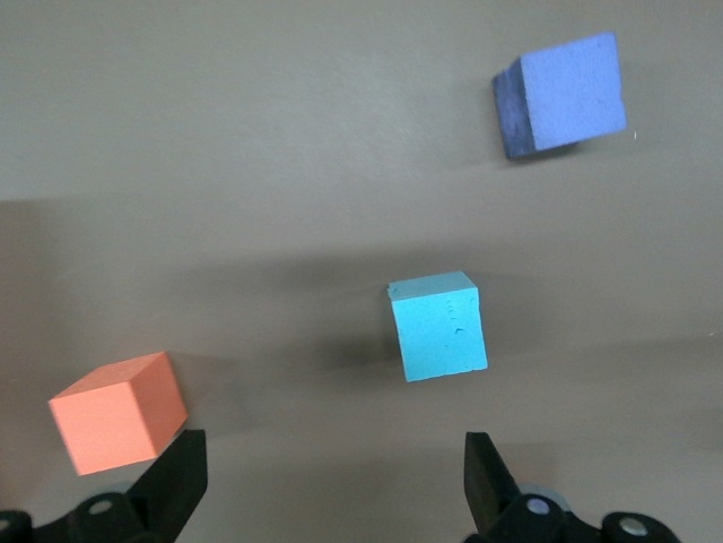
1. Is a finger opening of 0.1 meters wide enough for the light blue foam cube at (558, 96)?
yes
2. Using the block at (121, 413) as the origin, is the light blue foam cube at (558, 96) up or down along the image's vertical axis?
up
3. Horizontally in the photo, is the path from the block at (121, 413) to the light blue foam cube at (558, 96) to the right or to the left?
right
